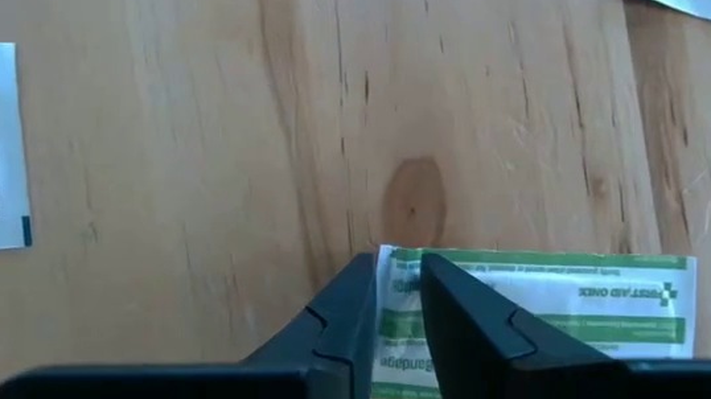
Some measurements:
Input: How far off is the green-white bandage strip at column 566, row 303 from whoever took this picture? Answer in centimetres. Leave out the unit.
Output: 11.0
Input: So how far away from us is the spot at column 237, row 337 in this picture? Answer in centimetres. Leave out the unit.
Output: 10.7
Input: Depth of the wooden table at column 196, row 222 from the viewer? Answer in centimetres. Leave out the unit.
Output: 10.6
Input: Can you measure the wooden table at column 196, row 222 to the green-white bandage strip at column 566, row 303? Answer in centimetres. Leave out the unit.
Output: 9.7
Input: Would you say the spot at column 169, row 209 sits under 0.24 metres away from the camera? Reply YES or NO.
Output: YES
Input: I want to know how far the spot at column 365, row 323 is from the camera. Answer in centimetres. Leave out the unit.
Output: 7.3
